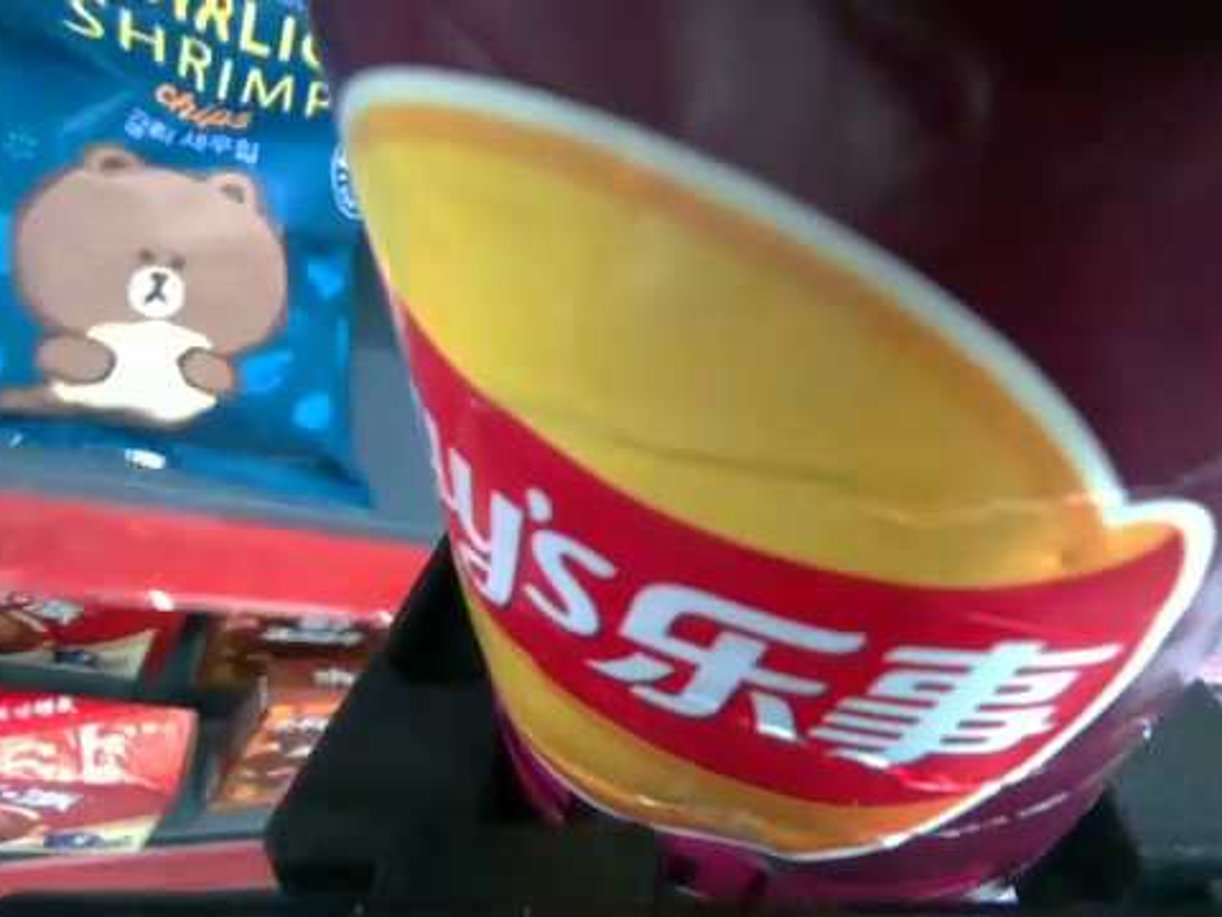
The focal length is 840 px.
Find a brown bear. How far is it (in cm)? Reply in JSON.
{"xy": [148, 258], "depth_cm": 28.0}
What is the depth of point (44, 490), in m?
0.297
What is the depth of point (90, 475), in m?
0.307
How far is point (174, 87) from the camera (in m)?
0.284
